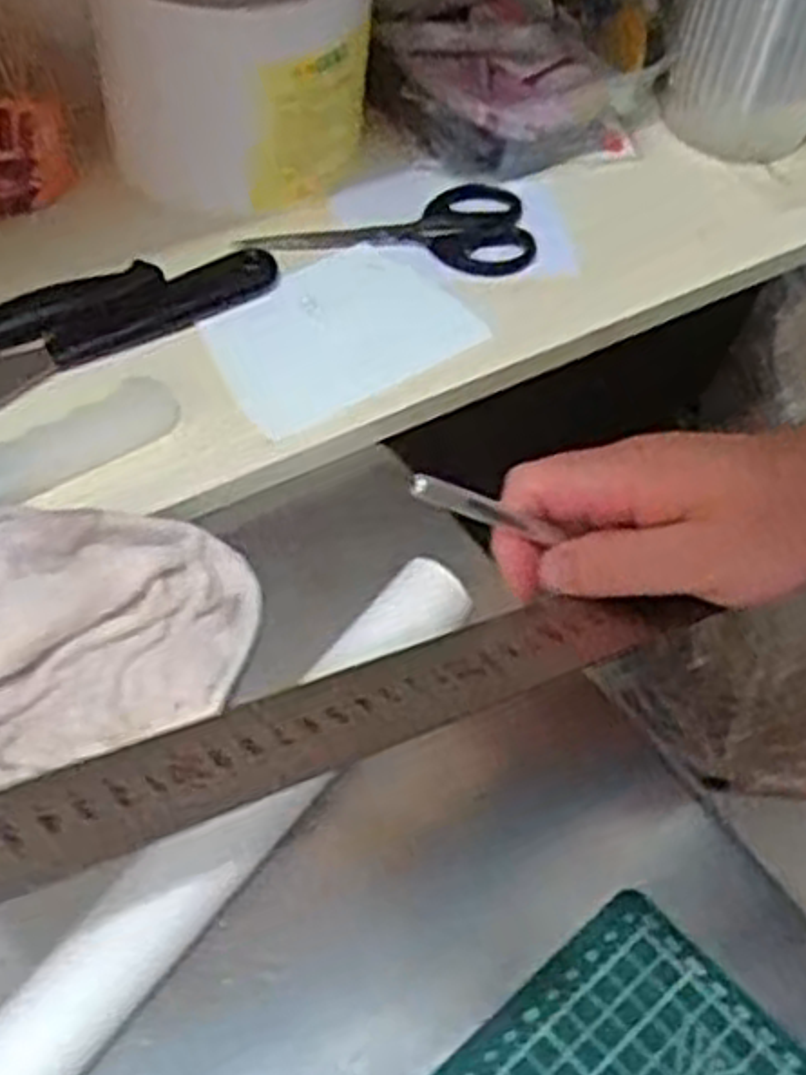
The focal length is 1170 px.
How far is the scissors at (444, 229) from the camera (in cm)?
61.4
